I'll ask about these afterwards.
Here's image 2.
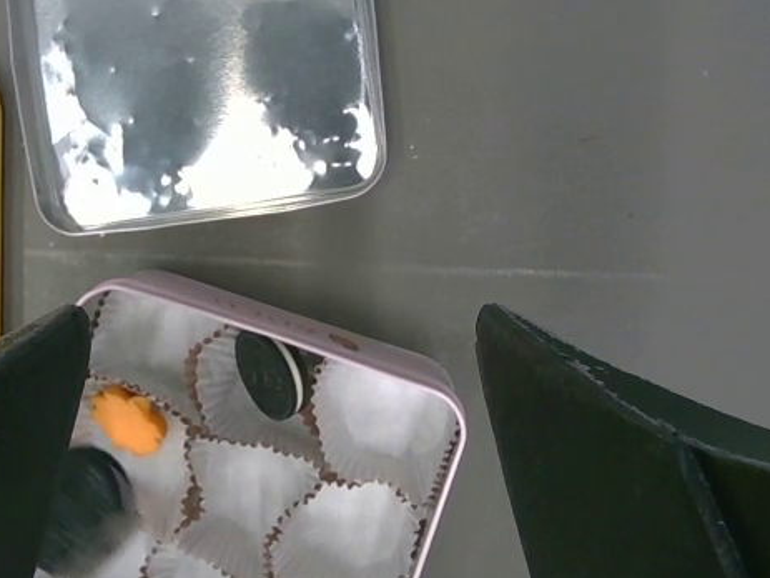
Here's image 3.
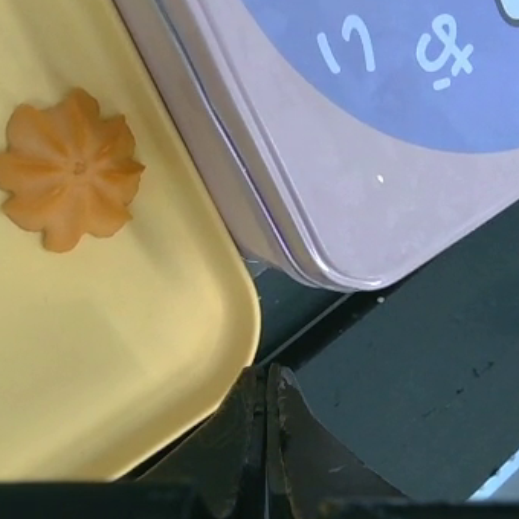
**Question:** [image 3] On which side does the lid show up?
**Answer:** right

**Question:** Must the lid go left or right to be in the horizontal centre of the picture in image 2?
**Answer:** right

